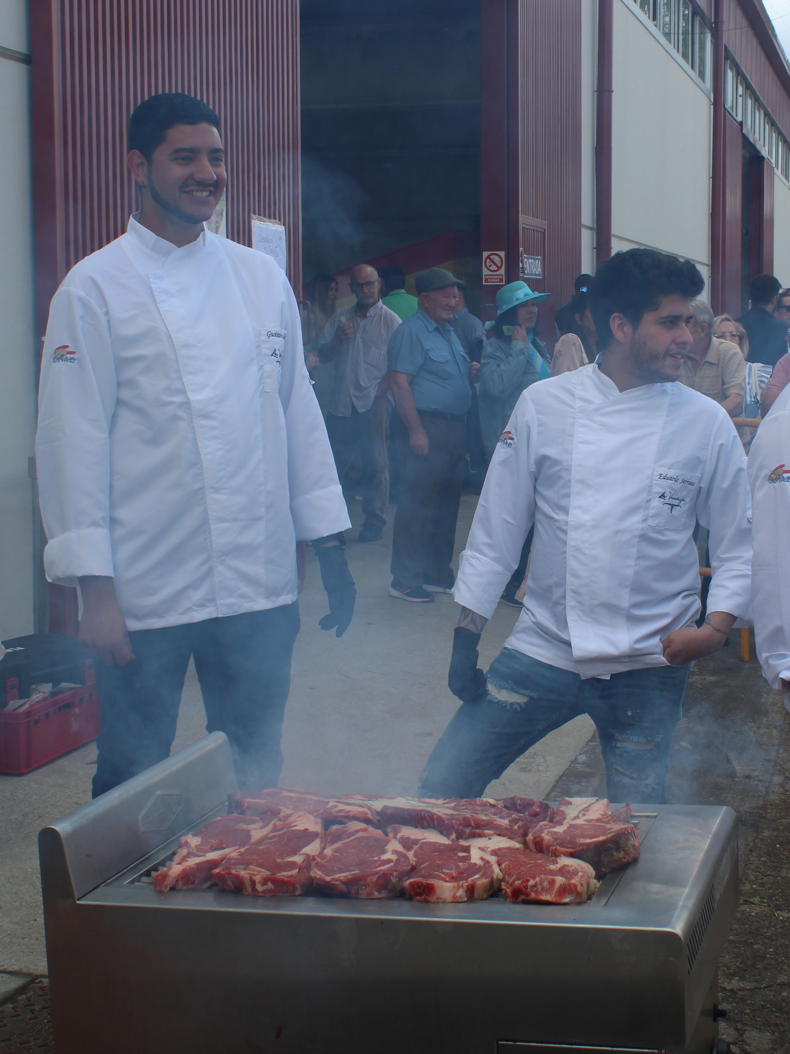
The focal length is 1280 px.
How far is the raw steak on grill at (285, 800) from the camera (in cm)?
262.9
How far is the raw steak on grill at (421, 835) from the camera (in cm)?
241.0
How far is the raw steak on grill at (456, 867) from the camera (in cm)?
214.1
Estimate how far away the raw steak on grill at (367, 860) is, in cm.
216.4
